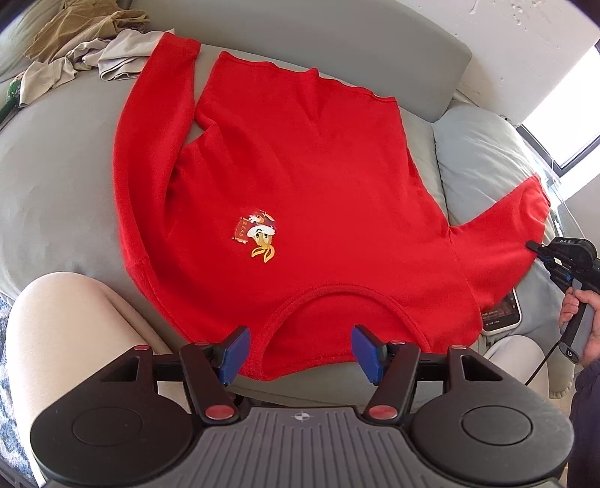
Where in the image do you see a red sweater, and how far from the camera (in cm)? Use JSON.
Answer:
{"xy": [300, 180], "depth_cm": 31.7}

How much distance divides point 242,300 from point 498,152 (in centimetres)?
61.5

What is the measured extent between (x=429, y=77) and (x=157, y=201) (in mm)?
652

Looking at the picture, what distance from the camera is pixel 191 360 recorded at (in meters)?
0.085

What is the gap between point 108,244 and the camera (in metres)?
0.204

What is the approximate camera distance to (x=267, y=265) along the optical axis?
23.8 cm

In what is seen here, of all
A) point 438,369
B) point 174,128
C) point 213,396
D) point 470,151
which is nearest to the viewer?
point 213,396

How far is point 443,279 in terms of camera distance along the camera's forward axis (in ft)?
1.001

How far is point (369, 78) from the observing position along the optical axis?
0.528 meters

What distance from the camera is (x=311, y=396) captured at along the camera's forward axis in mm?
223

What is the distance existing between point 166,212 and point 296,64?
507 millimetres

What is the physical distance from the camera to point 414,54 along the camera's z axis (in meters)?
0.477

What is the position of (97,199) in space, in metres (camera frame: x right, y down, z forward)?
(-0.205, -0.064, 0.218)

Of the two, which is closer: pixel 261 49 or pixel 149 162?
pixel 149 162

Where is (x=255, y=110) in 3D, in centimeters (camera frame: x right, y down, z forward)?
(-7.1, -23.0, 36.9)

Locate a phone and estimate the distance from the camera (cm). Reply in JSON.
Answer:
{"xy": [502, 315], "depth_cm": 32.0}

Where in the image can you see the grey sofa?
(56, 169)

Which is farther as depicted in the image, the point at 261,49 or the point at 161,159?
the point at 261,49

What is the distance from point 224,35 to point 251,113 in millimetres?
340

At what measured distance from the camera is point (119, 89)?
0.310 metres
